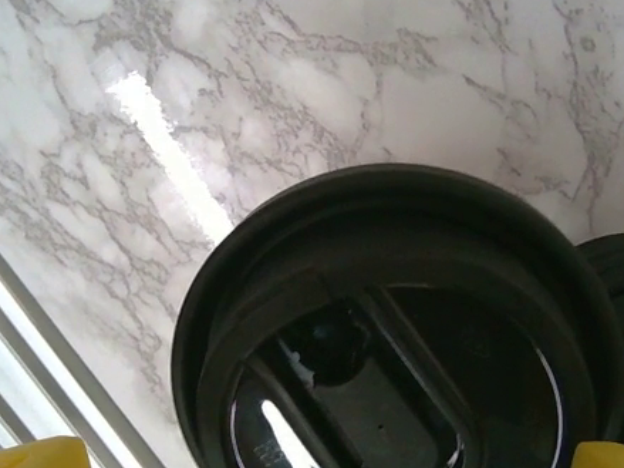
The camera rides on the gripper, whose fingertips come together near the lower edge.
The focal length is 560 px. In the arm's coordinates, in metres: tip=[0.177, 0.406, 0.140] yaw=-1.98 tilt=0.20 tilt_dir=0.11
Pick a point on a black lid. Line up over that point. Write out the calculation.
Black lid: pixel (391, 376)
Spot straight below the gripper: (334, 442)
Offset right in the picture ≈ 0.009 m
Offset up in the picture ≈ 0.014 m
Picture right, in the arm's axes = (cos(yaw), sin(yaw)) = (cos(-1.98), sin(-1.98)) = (-0.398, -0.917)
Picture up, in the arm's axes = (-sin(yaw), cos(yaw)) = (0.917, -0.398)
Move = offset right * picture right + offset up * picture up = 0.009 * (-0.398, -0.917) + 0.014 * (0.917, -0.398) = (0.009, -0.014) m
Goal = tip + move = (0.177, 0.406) + (0.009, -0.014) = (0.186, 0.392) m
Length of the move = sqrt(0.009^2 + (-0.014)^2) = 0.017 m
Lined up to begin with (within 0.02 m)? 0.017 < 0.02, so yes
